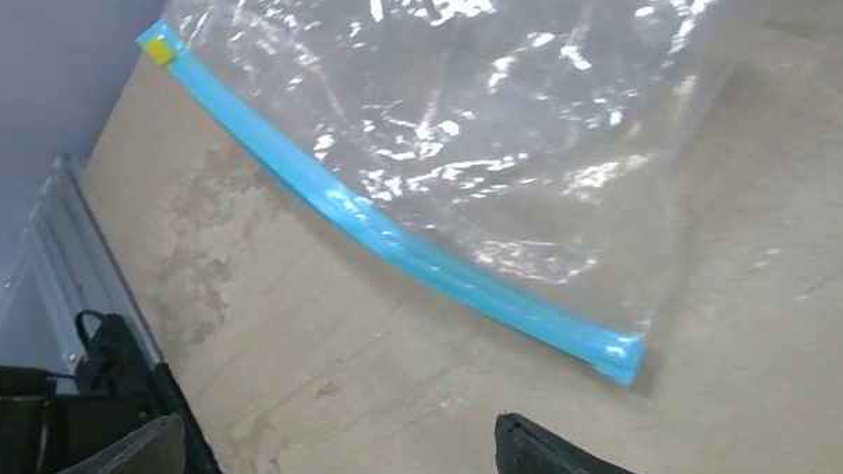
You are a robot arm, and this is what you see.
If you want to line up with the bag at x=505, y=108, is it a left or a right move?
right
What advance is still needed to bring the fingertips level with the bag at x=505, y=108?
169 mm
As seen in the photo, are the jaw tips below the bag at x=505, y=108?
yes
